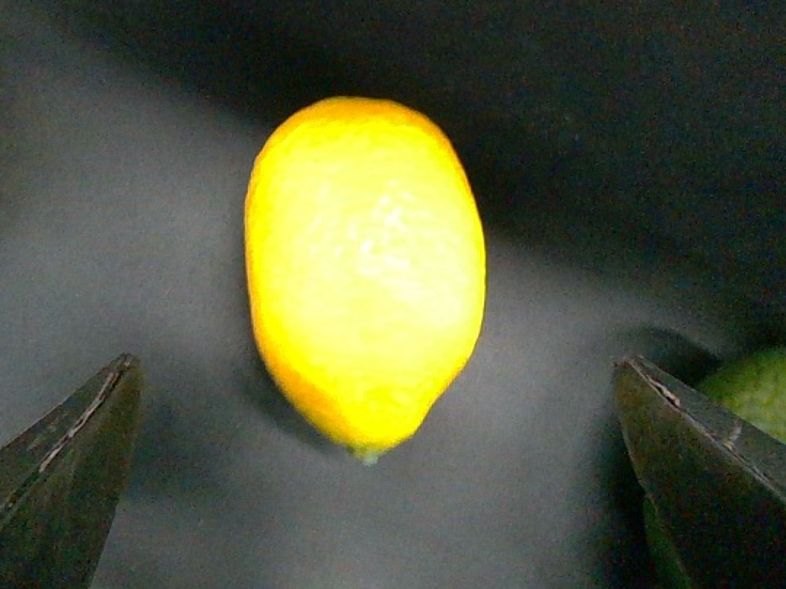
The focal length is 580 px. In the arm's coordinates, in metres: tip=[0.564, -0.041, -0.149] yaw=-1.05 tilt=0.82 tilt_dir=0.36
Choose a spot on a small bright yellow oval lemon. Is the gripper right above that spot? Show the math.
Small bright yellow oval lemon: pixel (365, 274)
Going straight down, the gripper lands at: (343, 382)
Gap right in the image ≈ 0.003 m
Gap up in the image ≈ 0.021 m
Image right, in the arm's axes = (cos(yaw), sin(yaw)) = (cos(-1.05), sin(-1.05)) = (0.498, -0.867)
Image up, in the arm's axes = (-sin(yaw), cos(yaw)) = (0.867, 0.498)
Move = gap right × image right + gap up × image up = 0.003 × (0.498, -0.867) + 0.021 × (0.867, 0.498) = (0.020, 0.008) m
Goal = tip + move = (0.564, -0.041) + (0.020, 0.008) = (0.584, -0.033) m
Length of the move = √(0.020² + 0.008²) = 0.022 m
Lined up (within 0.02 m)? 0.022 ≥ 0.02, so no
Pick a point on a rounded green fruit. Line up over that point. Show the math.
Rounded green fruit: pixel (741, 387)
Going straight down, the gripper lands at: (343, 382)
Gap right in the image ≈ 0.114 m
Gap up in the image ≈ 0.002 m
Image right, in the arm's axes = (cos(yaw), sin(yaw)) = (cos(-1.05), sin(-1.05)) = (0.498, -0.867)
Image up, in the arm's axes = (-sin(yaw), cos(yaw)) = (0.867, 0.498)
Move = gap right × image right + gap up × image up = 0.114 × (0.498, -0.867) + 0.002 × (0.867, 0.498) = (0.059, -0.098) m
Goal = tip + move = (0.564, -0.041) + (0.059, -0.098) = (0.623, -0.139) m
Length of the move = √(0.059² + (-0.098)²) = 0.114 m
Already lined up (within 0.02 m)? 0.114 ≥ 0.02, so no
